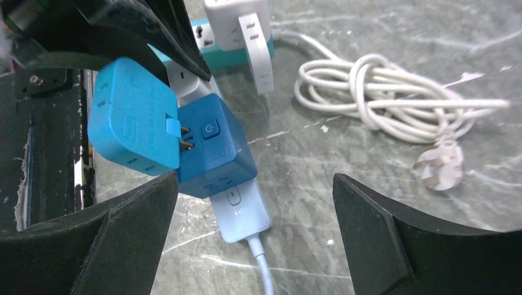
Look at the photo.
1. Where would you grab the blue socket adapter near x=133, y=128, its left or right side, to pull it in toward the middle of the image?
right
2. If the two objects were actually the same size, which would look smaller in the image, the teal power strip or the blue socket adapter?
the teal power strip
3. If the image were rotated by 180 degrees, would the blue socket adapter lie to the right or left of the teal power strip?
right
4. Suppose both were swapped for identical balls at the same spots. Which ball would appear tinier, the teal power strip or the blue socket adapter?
the teal power strip
